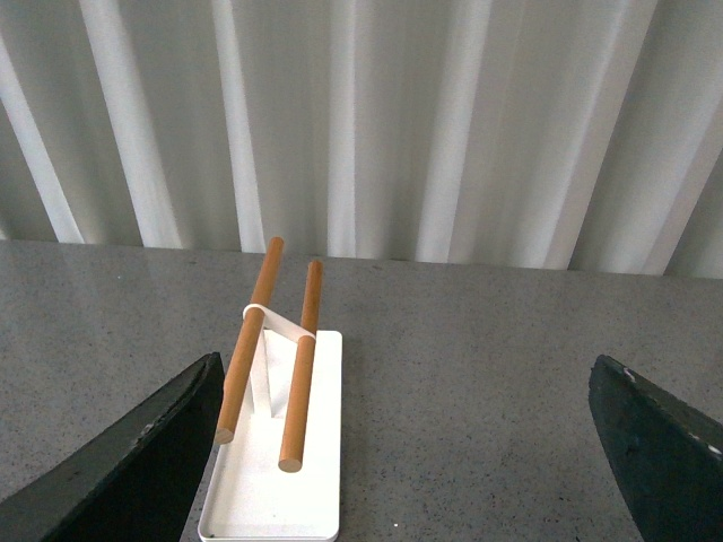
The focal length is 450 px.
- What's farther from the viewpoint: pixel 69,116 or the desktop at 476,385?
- Pixel 69,116
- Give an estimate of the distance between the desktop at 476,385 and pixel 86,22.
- 619 mm
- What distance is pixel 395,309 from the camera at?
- 601 mm
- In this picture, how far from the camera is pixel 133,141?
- 609 mm
